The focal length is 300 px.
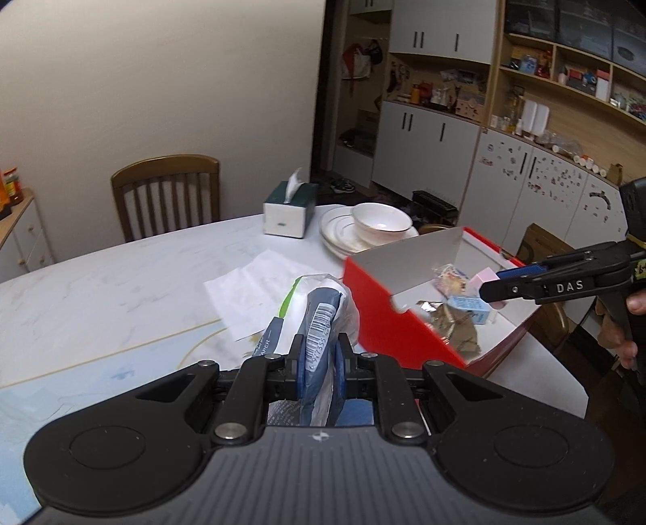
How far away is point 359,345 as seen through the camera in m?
0.411

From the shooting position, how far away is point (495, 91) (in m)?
1.558

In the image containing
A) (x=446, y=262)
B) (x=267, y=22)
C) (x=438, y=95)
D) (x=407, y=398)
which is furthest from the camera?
(x=438, y=95)

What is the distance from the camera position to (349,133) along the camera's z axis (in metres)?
2.921

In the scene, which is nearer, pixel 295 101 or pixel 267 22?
pixel 267 22

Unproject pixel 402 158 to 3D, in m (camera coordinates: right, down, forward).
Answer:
(0.700, -0.940, 2.393)

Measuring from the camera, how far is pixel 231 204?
1346 mm

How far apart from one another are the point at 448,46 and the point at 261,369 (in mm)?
2483

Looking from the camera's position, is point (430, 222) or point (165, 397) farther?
point (430, 222)

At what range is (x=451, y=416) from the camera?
6.4cm

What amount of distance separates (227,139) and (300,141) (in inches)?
14.39

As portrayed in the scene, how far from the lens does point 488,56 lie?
4.716 ft

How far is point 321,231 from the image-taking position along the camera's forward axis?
0.568 metres

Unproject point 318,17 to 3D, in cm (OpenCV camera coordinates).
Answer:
(-0.7, -114.2, 101.8)

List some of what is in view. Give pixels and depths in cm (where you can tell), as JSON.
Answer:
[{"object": "small light-blue carton", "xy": [472, 309]}, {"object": "soft plastic tissue pack", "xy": [319, 319], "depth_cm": 14.3}]

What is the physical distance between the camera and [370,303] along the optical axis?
1.208 feet

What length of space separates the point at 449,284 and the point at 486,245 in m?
0.103

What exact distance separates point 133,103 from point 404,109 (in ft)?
6.846
